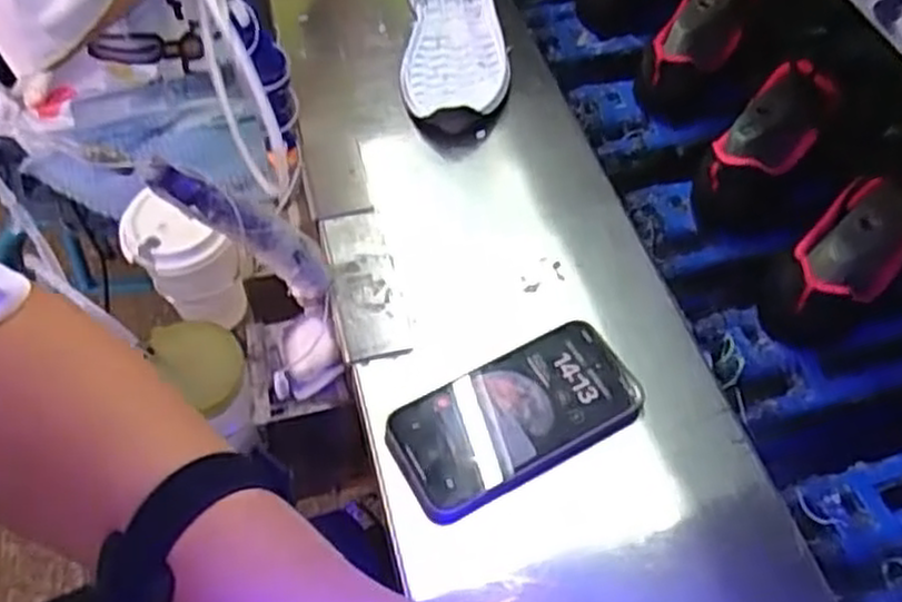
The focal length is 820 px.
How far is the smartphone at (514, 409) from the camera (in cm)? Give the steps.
Edge pixels: (404, 477), (619, 358)
Actual span across the view ≈ 16.2 cm
Span in the image = √((619 − 404)² + (477 − 358)²) = 246 px
Distance = focal length × actual span / span in the image = 820 × 16.2 / 246 = 54.0 cm
